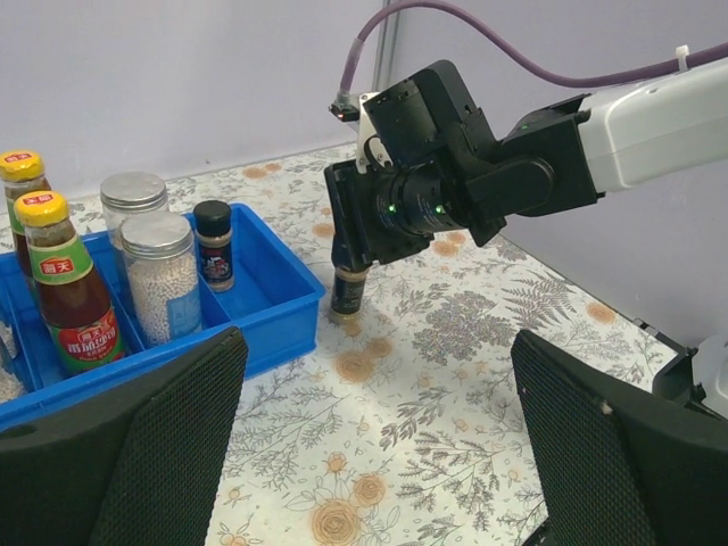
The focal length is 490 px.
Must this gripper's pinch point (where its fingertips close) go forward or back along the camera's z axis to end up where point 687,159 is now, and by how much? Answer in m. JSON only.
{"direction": "forward", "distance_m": 0.125}

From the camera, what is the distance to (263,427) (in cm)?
46.6

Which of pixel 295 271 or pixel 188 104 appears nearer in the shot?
pixel 295 271

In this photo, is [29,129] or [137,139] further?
[137,139]

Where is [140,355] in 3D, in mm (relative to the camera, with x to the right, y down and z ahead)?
(-182, 67, 406)

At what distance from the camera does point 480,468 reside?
458 mm

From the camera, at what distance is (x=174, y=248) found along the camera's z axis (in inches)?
16.64

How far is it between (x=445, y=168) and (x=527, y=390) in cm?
24.4

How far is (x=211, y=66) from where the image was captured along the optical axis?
772mm

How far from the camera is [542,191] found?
1.016ft

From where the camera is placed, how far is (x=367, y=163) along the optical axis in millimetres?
442

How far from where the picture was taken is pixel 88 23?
2.108ft

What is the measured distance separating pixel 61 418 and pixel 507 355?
54.8 cm

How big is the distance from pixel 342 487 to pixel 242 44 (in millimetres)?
677

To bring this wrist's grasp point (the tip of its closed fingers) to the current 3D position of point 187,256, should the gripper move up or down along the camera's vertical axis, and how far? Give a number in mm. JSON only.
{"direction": "up", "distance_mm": 35}

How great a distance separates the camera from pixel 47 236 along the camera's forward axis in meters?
0.375

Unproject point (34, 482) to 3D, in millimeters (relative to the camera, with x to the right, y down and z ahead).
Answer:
(-40, 26, 61)

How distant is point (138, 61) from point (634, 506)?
798 mm

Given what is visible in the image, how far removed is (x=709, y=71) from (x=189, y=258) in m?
0.401

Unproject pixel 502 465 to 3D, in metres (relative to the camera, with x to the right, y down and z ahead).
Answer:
(0.134, 0.186, 0.462)

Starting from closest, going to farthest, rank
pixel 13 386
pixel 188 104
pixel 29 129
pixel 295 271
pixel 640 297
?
pixel 13 386, pixel 295 271, pixel 29 129, pixel 640 297, pixel 188 104

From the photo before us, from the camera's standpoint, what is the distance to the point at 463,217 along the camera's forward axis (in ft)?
1.194

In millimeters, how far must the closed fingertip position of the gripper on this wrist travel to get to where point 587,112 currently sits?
224

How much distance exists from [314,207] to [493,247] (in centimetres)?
29.1

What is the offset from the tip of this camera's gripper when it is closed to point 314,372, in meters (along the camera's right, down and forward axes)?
(-0.058, 0.086, 0.377)

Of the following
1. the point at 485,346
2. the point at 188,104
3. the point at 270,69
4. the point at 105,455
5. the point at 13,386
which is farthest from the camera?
the point at 270,69

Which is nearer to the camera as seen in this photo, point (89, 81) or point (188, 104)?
point (89, 81)
